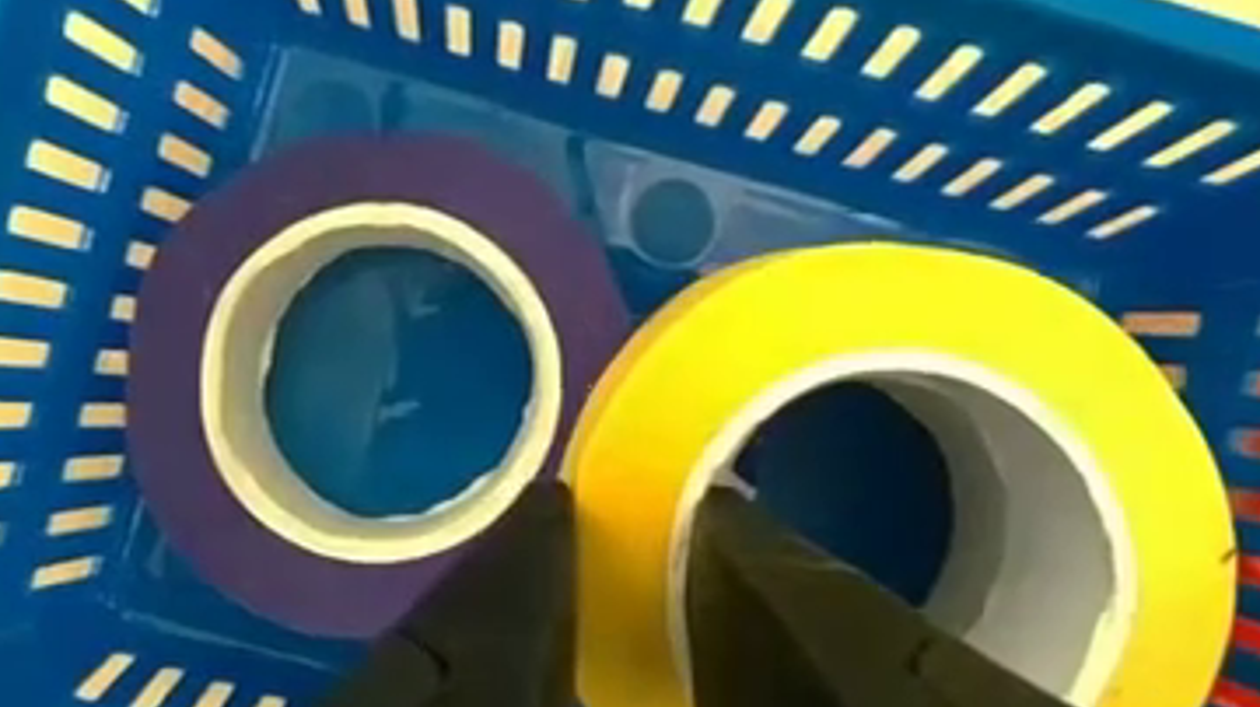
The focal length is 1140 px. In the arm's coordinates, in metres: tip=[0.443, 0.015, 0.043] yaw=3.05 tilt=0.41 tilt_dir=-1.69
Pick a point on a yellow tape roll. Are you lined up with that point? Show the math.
Yellow tape roll: at (1083, 589)
Going straight down, the gripper lands at: (638, 541)
Gap right in the image ~ 0.045 m
Gap up in the image ~ -0.005 m
Image right, in the arm's axes = (cos(yaw), sin(yaw)) = (cos(3.05), sin(3.05)) = (-0.996, 0.091)
Image up, in the arm's axes = (-sin(yaw), cos(yaw)) = (-0.091, -0.996)
Move = gap right * image right + gap up * image up = 0.045 * (-0.996, 0.091) + (-0.005) * (-0.091, -0.996) = (-0.044, 0.009) m
Target = tip + move = (0.443, 0.015) + (-0.044, 0.009) = (0.399, 0.024) m
Distance to move = sqrt((-0.044)**2 + 0.009**2) = 0.045 m
Lined up (within 0.02 m)? 0.045 >= 0.02, so no
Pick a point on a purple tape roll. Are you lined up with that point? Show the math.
Purple tape roll: at (330, 572)
Going straight down, the gripper lands at: (638, 541)
Gap right in the image ~ -0.033 m
Gap up in the image ~ -0.007 m
Image right, in the arm's axes = (cos(yaw), sin(yaw)) = (cos(3.05), sin(3.05)) = (-0.996, 0.091)
Image up, in the arm's axes = (-sin(yaw), cos(yaw)) = (-0.091, -0.996)
Move = gap right * image right + gap up * image up = -0.033 * (-0.996, 0.091) + (-0.007) * (-0.091, -0.996) = (0.034, 0.004) m
Target = tip + move = (0.443, 0.015) + (0.034, 0.004) = (0.477, 0.019) m
Distance to move = sqrt(0.034**2 + 0.004**2) = 0.034 m
Lined up (within 0.02 m)? 0.034 >= 0.02, so no
